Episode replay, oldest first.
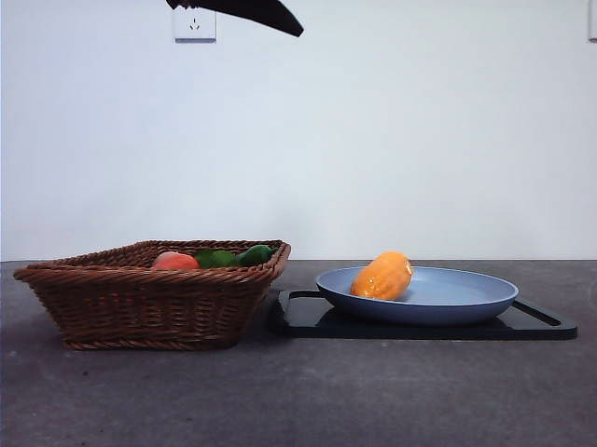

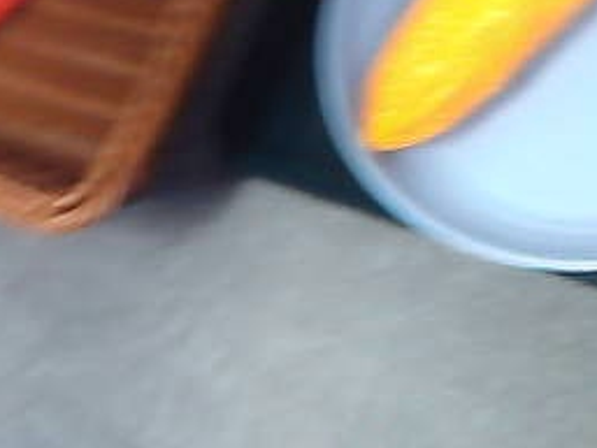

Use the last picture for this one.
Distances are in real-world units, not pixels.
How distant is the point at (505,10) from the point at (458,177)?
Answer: Around 2.4 inches.
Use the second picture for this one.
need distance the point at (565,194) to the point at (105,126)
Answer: Around 7.8 inches.
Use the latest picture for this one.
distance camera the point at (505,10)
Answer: Around 14.7 inches.
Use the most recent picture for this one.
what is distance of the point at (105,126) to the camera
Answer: Around 18.2 inches.
